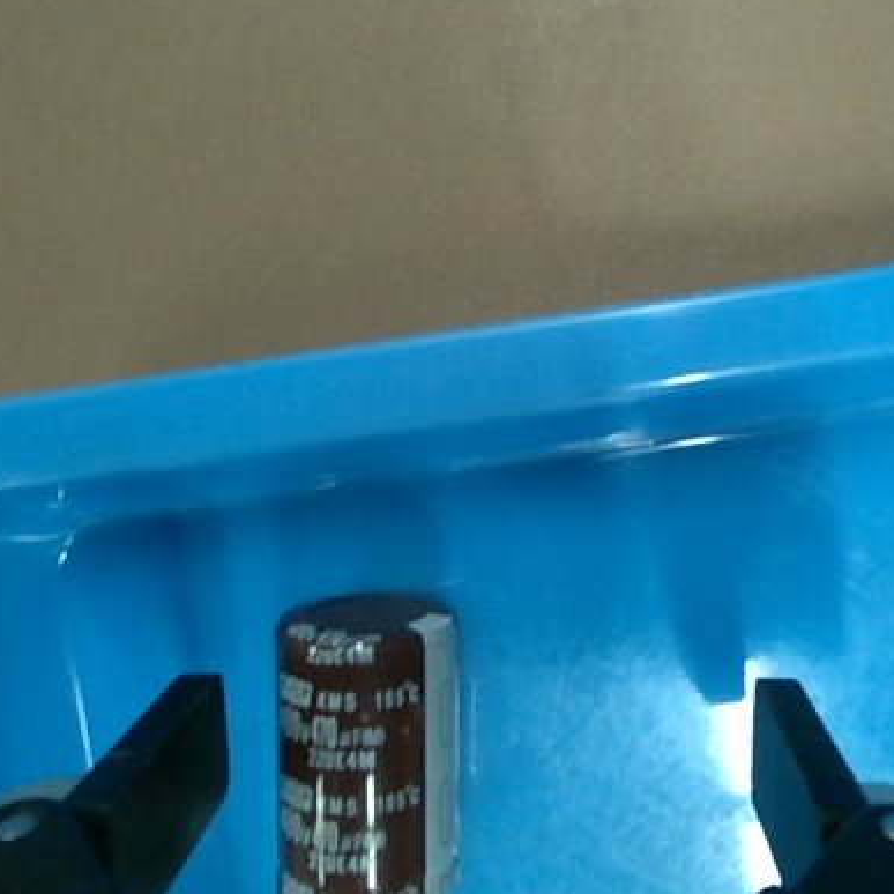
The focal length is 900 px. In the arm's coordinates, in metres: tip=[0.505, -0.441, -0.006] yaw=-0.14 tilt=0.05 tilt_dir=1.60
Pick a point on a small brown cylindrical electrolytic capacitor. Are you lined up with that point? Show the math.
Small brown cylindrical electrolytic capacitor: at (366, 661)
Going straight down, the gripper lands at: (489, 724)
Error right in the picture ≈ -0.016 m
Error up in the picture ≈ 0.022 m
Picture right, in the arm's axes = (cos(yaw), sin(yaw)) = (cos(-0.14), sin(-0.14)) = (0.990, -0.140)
Picture up, in the arm's axes = (-sin(yaw), cos(yaw)) = (0.140, 0.990)
Move = error right · picture right + error up · picture up = -0.016 · (0.990, -0.140) + 0.022 · (0.140, 0.990) = (-0.013, 0.024) m
Target = tip + move = (0.505, -0.441) + (-0.013, 0.024) = (0.492, -0.417) m
Length of the move = √((-0.013)² + 0.024²) = 0.027 m
Lined up (within 0.02 m)? 0.027 ≥ 0.02, so no
